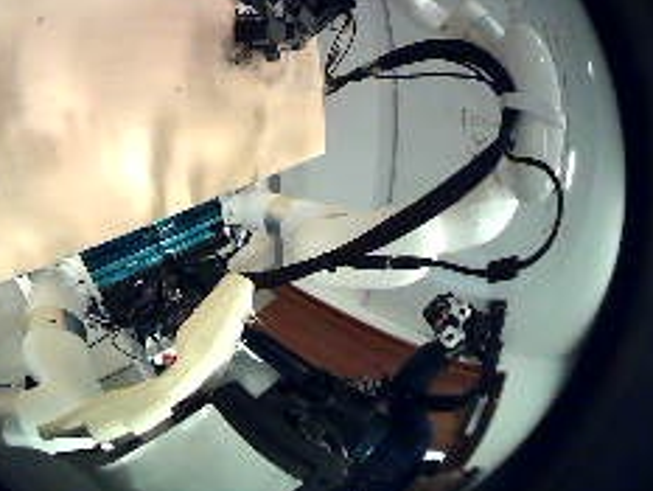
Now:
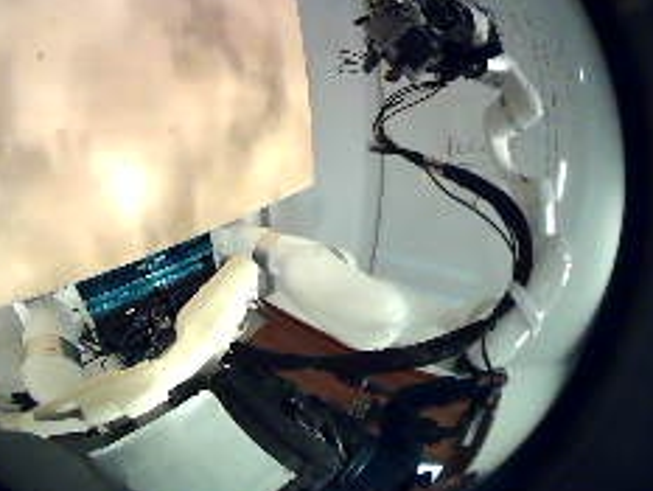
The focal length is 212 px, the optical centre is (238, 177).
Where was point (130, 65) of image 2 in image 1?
[129, 36]
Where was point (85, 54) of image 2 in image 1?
[83, 27]
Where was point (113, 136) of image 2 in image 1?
[114, 107]
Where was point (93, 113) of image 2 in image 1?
[93, 85]
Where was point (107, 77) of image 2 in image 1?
[107, 48]
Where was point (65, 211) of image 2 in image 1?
[68, 186]
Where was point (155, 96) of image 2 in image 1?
[156, 66]
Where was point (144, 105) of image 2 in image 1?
[145, 75]
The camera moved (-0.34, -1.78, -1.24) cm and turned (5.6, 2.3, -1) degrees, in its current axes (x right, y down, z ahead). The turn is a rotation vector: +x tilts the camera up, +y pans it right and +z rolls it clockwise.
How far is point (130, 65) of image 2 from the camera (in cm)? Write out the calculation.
Match in image 1: (129, 36)
Lens distortion: too large to triangulate
Depth by eye: about 31.0 cm
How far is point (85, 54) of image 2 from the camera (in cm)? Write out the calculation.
Match in image 1: (83, 27)
Lens distortion: too large to triangulate
Depth by eye: about 25.7 cm
